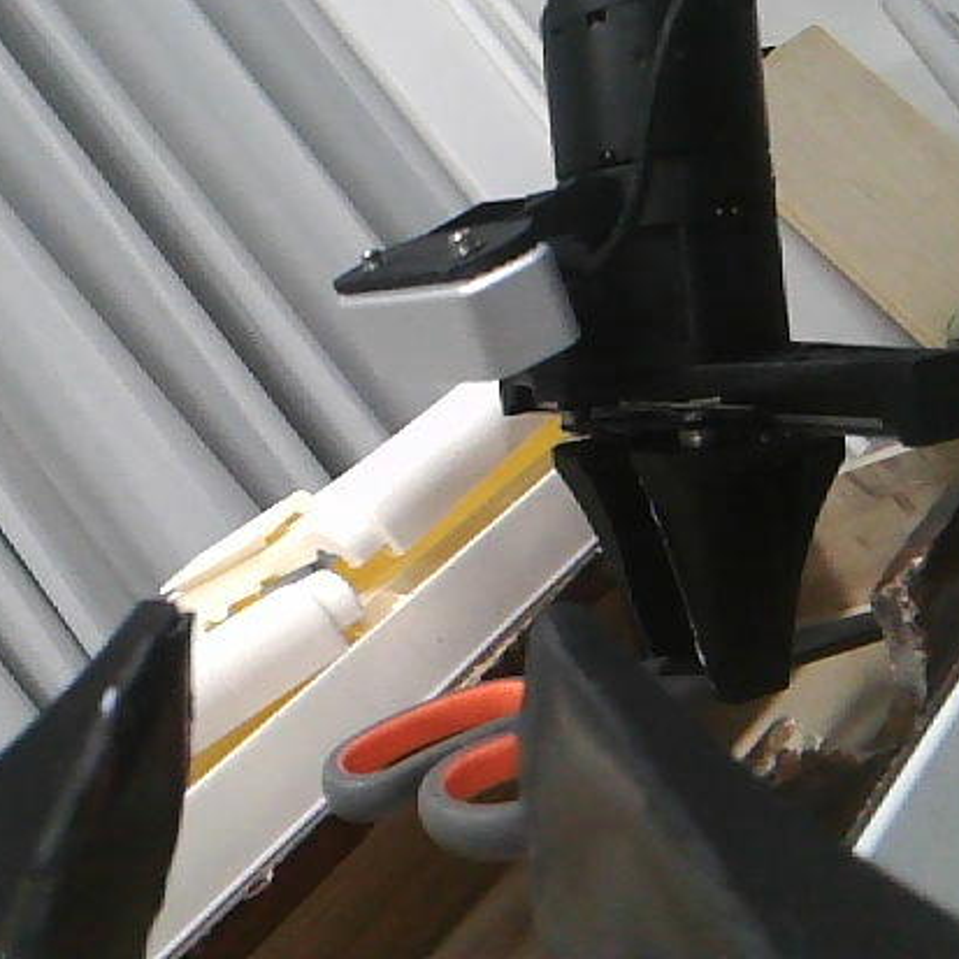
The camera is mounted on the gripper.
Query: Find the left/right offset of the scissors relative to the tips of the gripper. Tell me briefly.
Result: Probably 0.023 m to the right.
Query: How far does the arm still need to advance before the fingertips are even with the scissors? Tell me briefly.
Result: Looks like 0.128 m.
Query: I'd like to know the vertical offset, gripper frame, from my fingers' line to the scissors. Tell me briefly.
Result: A correction of 0.114 m down.
